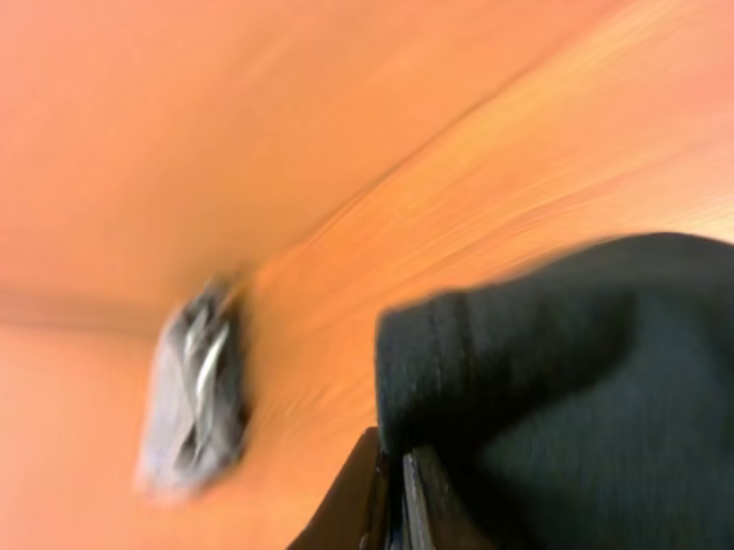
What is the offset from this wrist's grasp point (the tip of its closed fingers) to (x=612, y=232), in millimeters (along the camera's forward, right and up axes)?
(275, 184, 67)

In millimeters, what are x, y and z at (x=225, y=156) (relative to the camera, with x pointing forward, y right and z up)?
(601, -167, 142)

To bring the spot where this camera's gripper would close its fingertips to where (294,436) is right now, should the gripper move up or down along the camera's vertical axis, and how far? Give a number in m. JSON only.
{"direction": "down", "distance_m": 0.172}

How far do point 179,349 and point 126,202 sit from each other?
241 millimetres

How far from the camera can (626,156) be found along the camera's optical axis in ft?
1.24

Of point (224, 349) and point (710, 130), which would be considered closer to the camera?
point (710, 130)

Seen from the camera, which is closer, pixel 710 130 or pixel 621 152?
pixel 710 130

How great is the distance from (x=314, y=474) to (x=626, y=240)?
0.43m

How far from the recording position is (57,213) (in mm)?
689

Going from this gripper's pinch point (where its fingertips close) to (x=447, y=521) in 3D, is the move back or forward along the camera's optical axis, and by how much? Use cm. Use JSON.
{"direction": "back", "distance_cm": 3.6}

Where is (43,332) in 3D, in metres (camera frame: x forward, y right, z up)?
(1.025, -0.646, -0.115)

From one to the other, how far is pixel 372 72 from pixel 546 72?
0.17 m

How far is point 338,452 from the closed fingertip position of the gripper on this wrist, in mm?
496

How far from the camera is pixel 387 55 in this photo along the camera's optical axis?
0.48 metres

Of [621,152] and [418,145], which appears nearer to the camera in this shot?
[621,152]

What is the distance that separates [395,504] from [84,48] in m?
0.51

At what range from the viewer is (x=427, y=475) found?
0.231 feet

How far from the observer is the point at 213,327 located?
0.81m

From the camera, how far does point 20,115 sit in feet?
1.72

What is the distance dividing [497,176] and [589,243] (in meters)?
0.13

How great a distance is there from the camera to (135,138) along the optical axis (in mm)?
564

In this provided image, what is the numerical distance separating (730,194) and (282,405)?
566mm

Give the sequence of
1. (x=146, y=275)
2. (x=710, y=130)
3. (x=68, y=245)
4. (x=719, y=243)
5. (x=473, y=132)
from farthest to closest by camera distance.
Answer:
1. (x=146, y=275)
2. (x=68, y=245)
3. (x=473, y=132)
4. (x=710, y=130)
5. (x=719, y=243)

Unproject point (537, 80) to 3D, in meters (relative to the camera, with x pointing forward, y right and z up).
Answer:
(0.475, 0.168, 0.191)

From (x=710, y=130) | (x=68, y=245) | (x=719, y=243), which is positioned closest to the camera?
(x=719, y=243)

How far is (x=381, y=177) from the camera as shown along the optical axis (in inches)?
25.35

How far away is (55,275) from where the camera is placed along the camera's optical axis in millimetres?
859
